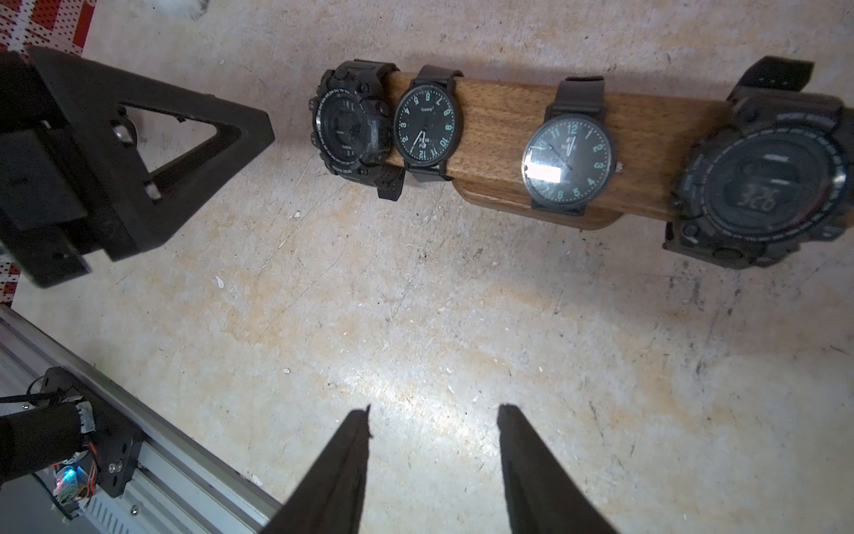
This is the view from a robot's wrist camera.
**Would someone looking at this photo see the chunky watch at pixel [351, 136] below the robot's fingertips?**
no

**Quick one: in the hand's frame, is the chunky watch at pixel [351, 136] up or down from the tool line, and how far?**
7 centimetres up

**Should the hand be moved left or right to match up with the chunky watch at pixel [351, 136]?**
left

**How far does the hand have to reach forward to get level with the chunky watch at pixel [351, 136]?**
around 12 centimetres

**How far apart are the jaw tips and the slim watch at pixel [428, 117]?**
around 14 centimetres

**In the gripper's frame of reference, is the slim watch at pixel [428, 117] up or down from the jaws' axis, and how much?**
8 centimetres up

